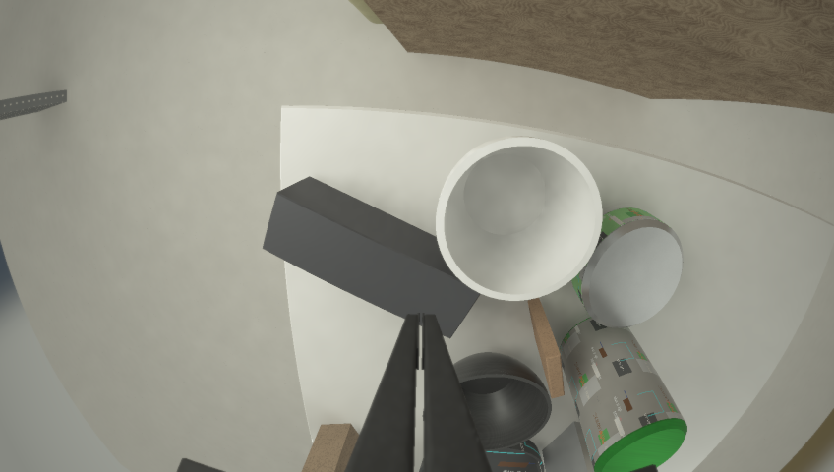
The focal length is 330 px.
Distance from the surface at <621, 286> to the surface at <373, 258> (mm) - 164 mm
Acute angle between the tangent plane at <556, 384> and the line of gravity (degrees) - 88 degrees
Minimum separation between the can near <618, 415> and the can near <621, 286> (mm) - 5 mm
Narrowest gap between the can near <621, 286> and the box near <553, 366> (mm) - 28 mm
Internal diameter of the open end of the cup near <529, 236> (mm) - 78 mm
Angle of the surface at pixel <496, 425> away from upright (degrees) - 23 degrees
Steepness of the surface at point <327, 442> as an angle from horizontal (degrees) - 90 degrees
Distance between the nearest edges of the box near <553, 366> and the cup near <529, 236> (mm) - 43 mm
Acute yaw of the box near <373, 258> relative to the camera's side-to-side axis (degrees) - 25 degrees
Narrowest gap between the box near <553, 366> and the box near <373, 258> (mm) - 52 mm
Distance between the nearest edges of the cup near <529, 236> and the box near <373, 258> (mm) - 6 mm
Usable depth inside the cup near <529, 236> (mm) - 61 mm
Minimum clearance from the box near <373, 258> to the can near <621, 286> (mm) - 69 mm
